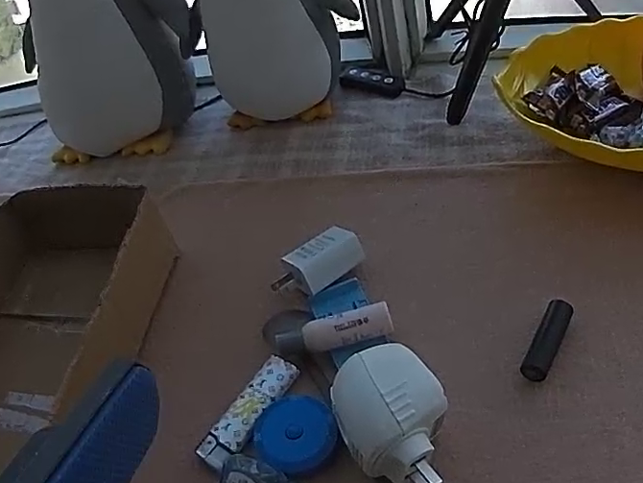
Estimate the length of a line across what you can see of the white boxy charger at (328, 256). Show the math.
Physical size ≈ 6.5 cm
Edges: (276, 288), (358, 239)
Apparent size = √((358 − 276)² + (288 − 239)²) = 96 px
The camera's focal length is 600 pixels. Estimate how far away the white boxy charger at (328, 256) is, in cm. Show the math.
Distance = focal length × physical size ÷ apparent size = 600 × 6.5 ÷ 96 = 40.6 cm
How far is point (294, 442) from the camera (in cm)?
30.4
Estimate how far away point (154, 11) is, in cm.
51.1
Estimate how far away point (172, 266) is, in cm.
43.4
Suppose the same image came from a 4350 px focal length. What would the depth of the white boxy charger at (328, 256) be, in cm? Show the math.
Distance = focal length × physical size ÷ apparent size = 4350 × 6.5 ÷ 96 = 294.5 cm
